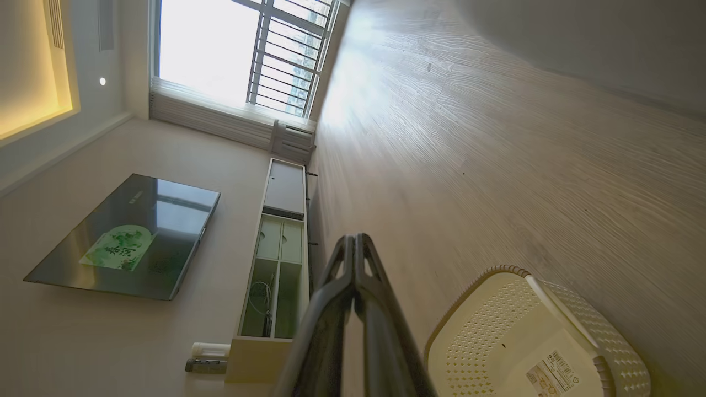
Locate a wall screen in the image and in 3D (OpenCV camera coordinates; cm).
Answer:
[124,237], at (-151.6, 26.6, 178.1)

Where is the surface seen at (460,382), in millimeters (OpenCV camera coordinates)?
(196, 332, 484)

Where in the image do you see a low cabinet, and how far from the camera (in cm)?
(276,259), 166.1 cm

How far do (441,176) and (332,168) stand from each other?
1.54 metres

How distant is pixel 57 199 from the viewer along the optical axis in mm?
2019

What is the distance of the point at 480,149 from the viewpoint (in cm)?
69.9

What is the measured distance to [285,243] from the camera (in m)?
1.82

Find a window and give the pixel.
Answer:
(231,50)

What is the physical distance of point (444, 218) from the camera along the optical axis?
2.574 feet

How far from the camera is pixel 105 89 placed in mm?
3082

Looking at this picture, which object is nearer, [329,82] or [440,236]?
[440,236]

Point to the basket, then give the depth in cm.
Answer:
[529, 337], 45.3 cm

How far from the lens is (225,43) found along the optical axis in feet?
12.00

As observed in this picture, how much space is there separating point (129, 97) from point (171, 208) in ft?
8.00

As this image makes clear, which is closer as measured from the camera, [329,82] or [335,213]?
[335,213]

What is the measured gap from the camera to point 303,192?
2397mm

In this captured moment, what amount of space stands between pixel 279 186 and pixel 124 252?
1.13 meters

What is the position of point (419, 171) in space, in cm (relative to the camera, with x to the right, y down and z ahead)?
(23.9, -9.5, 97.0)

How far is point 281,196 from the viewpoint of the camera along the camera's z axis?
7.346 ft

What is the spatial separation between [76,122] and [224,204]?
187.1 centimetres

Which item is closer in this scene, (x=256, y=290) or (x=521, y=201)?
(x=521, y=201)
